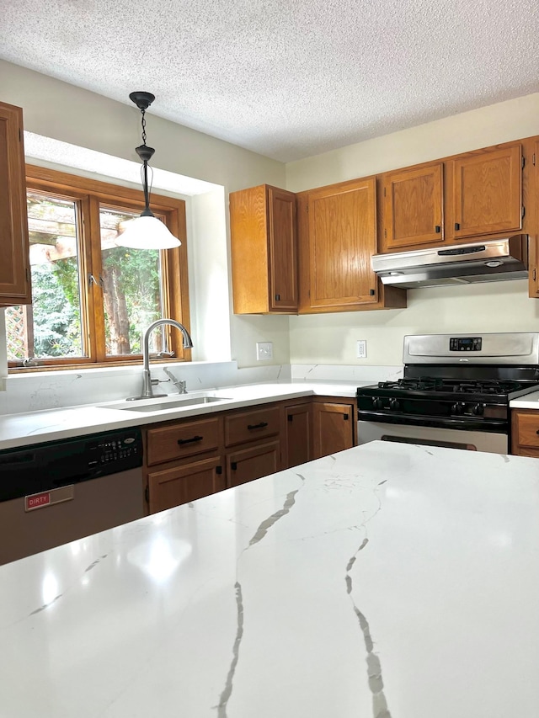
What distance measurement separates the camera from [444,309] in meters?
3.43

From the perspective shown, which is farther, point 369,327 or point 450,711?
point 369,327

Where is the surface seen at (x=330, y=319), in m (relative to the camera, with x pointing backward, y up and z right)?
(-3.97, 0.28, 0.43)

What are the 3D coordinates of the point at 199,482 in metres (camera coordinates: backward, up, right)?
(-2.66, -0.58, -0.33)

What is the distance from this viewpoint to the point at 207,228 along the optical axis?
3.78 m

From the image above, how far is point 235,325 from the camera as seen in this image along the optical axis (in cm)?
376

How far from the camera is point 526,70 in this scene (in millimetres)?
2760

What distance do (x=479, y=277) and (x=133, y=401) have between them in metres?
2.02

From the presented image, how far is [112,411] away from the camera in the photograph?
2602 millimetres

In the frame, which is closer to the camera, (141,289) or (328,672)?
(328,672)

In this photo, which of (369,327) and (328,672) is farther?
(369,327)

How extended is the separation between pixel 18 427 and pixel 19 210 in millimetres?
868

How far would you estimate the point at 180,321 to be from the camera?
375 cm

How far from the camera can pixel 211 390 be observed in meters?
3.47

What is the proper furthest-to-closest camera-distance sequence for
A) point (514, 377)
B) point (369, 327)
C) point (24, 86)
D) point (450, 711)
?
1. point (369, 327)
2. point (514, 377)
3. point (24, 86)
4. point (450, 711)

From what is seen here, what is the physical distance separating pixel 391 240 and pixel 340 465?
2290 millimetres

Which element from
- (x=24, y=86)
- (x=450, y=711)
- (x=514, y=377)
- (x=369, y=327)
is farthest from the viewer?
(x=369, y=327)

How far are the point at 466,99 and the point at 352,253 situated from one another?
40.7 inches

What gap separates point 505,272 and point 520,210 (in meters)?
0.34

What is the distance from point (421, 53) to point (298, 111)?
82cm

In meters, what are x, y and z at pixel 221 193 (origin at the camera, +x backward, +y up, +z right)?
(-3.68, 1.08, -0.31)

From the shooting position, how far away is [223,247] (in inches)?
145

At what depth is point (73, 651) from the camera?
0.56 meters
